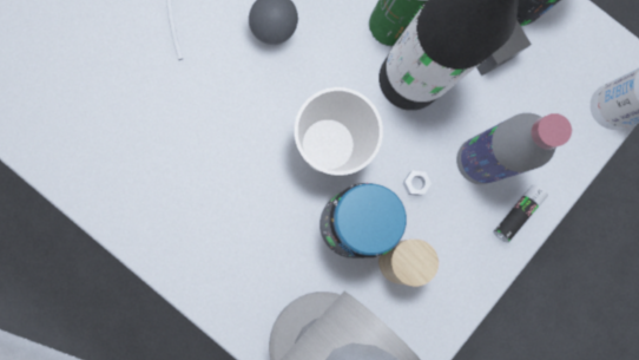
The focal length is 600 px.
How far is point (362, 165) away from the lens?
0.622 meters

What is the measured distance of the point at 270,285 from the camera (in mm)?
670

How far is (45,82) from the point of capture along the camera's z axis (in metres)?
0.665

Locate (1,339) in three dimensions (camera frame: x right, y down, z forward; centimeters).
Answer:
(-15.9, 8.0, 27.7)

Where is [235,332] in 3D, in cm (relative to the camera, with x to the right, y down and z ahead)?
(-9.6, 17.2, 65.7)

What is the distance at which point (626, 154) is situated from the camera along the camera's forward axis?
1592mm

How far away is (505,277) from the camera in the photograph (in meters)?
0.707

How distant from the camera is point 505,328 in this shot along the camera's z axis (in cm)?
149.3

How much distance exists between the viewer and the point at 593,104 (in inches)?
29.15

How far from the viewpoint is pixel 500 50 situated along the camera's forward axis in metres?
0.694

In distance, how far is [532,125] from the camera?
1.897ft
